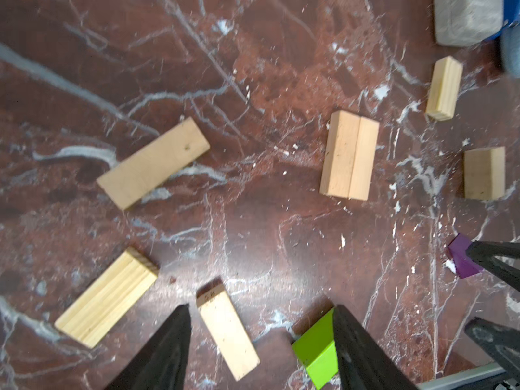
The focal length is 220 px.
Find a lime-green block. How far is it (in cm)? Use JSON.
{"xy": [314, 347], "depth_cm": 20.9}
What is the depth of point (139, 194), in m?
0.156
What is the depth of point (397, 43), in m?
0.244
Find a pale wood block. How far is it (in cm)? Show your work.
Position in the image: (214, 305)
Endpoints: (207, 291), (248, 372)
Apparent span = √((248 − 207)² + (372 − 291)²) = 91 px
Actual span ≈ 7.9 cm
Depth = focal length × actual span / apparent span = 220 × 7.9 / 91 = 19.1 cm
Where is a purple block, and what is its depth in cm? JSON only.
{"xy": [468, 268], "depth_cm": 29.4}
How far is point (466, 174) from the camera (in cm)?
29.7
